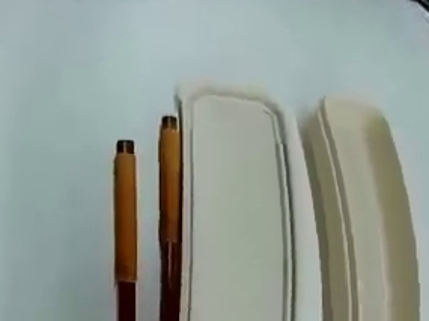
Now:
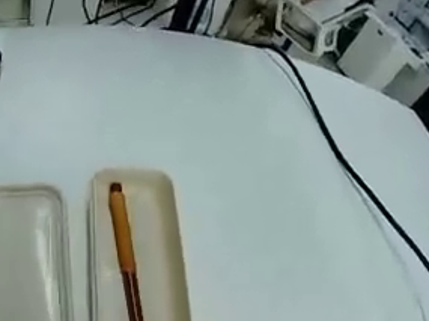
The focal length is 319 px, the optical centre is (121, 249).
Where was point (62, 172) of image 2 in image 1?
[270, 86]
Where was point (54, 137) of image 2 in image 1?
[253, 46]
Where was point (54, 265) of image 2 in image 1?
[275, 193]
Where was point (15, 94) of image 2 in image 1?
out of view
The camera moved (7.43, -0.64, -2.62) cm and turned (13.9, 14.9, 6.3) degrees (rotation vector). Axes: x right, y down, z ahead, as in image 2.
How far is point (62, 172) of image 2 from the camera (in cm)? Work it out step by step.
Match in image 1: (270, 86)
Lens distortion: too large to triangulate
Estimated depth ~ 21.5 cm
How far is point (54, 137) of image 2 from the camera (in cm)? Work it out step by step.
Match in image 1: (253, 46)
Lens distortion: too large to triangulate
Estimated depth ~ 22.7 cm
